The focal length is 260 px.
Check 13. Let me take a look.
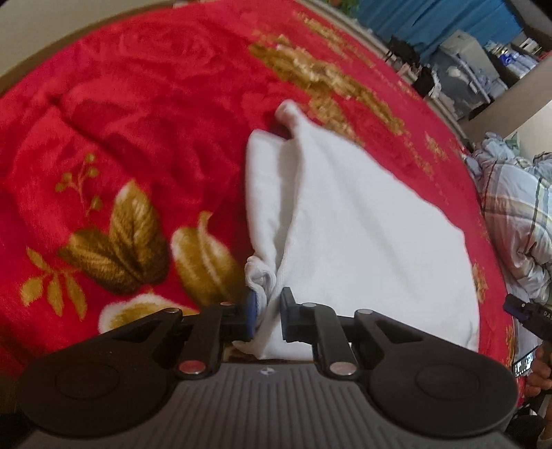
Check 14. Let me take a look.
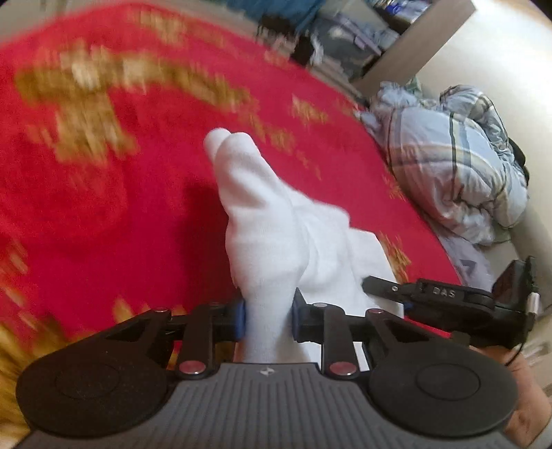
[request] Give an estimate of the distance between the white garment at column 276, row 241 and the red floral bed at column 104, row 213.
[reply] About 15.2 cm
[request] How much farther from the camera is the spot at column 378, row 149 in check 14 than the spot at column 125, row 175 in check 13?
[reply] 90.8 cm
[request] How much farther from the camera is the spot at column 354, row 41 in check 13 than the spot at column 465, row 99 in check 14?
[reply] 18.6 cm
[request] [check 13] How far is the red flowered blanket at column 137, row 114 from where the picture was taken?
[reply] About 19.8 cm
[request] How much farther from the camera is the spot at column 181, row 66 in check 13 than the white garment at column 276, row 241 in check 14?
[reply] 10.5 cm
